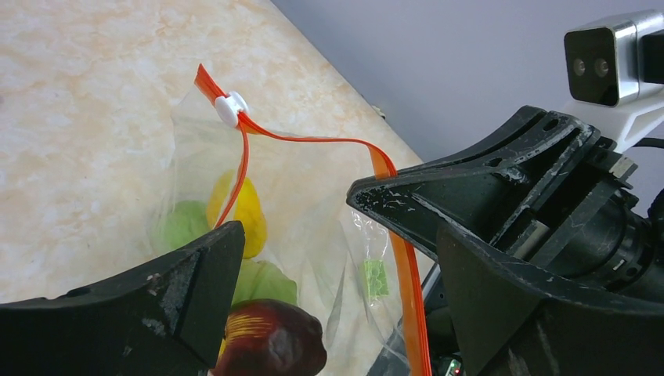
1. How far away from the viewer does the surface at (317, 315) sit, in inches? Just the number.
15.8
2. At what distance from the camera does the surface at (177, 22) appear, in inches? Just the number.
20.0
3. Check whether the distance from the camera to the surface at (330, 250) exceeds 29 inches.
no
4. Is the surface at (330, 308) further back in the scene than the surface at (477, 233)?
yes
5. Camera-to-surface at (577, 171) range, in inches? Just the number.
6.7
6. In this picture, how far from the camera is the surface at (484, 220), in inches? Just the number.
7.3
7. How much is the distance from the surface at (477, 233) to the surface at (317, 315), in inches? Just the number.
10.5
